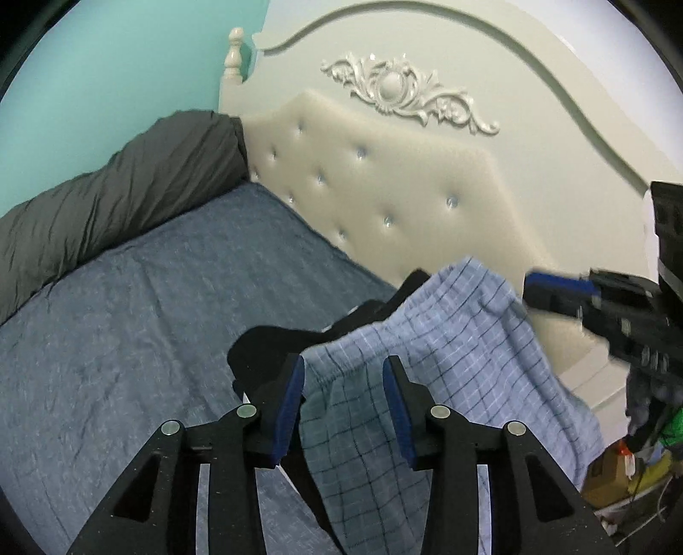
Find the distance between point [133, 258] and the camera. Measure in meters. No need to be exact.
0.47 meters.
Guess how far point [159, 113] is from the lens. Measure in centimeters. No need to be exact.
54 centimeters.
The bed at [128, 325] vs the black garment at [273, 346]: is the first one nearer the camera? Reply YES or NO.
NO.
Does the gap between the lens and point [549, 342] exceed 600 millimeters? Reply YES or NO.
NO.
